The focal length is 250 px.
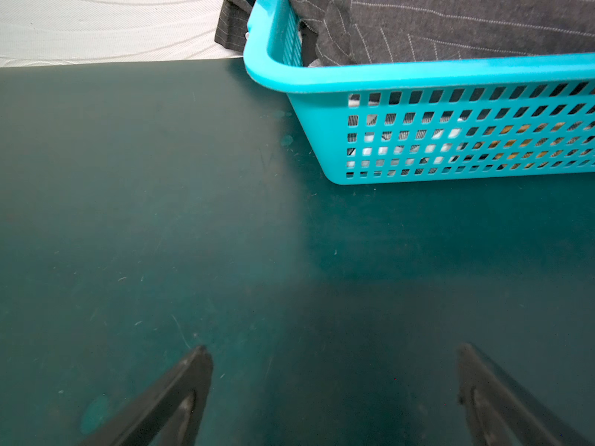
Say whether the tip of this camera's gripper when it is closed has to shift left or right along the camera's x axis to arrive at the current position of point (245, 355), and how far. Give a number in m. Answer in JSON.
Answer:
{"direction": "left", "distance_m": 0.041}

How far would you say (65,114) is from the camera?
1.073 feet

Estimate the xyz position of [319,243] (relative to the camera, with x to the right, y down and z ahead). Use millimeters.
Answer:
(18, 14, 190)

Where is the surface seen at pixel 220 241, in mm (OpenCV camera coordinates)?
(-58, 13, 202)

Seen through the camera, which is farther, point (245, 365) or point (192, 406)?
point (245, 365)

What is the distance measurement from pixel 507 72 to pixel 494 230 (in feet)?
0.38

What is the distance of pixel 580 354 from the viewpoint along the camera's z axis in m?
0.13

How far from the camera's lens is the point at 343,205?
206 millimetres

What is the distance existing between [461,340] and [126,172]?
0.30 m

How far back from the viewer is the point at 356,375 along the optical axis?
5.57 inches

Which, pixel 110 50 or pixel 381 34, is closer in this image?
pixel 381 34

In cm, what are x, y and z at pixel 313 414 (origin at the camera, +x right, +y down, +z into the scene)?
(0.9, 9.5, 13.5)

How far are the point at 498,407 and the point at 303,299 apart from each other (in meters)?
0.12

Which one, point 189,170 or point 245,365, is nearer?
point 245,365

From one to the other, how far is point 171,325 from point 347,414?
0.385 ft

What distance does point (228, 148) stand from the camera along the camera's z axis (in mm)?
263

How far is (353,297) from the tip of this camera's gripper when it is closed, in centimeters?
7.5

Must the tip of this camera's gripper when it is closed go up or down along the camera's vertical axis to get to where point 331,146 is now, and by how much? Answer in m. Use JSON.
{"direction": "up", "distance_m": 0.097}

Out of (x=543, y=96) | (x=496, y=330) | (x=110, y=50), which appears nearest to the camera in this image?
(x=543, y=96)

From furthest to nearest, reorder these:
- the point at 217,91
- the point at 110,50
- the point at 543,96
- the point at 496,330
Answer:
1. the point at 110,50
2. the point at 217,91
3. the point at 496,330
4. the point at 543,96

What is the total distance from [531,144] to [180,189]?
280 mm

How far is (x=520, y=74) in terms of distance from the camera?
10.4cm

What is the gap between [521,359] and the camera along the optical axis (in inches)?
5.18

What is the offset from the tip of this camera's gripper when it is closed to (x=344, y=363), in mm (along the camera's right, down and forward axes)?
(17, 28, 50)

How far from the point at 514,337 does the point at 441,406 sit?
0.201ft

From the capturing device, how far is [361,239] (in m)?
0.19

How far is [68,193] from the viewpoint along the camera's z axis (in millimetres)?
251
